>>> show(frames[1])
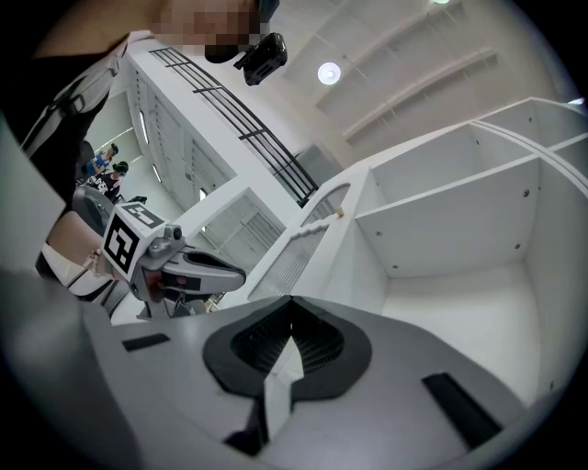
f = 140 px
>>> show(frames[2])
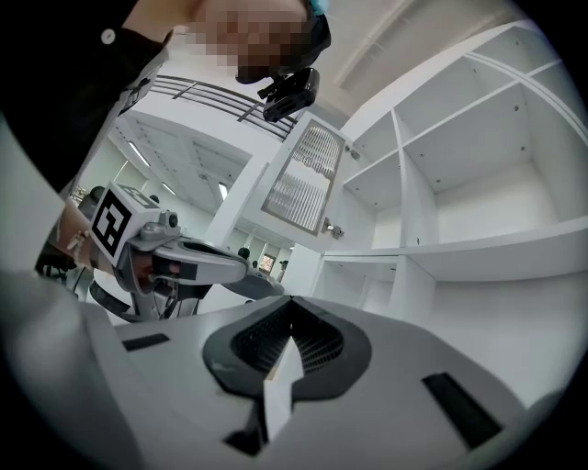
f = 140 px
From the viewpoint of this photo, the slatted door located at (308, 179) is 0.5 m away.
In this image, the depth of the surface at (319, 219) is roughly 0.5 m.
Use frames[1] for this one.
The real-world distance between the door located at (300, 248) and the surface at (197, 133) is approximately 2.4 m.
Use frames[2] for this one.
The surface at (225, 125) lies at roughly 1.6 m from the camera.
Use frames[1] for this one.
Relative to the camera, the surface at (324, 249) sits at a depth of 0.3 m.
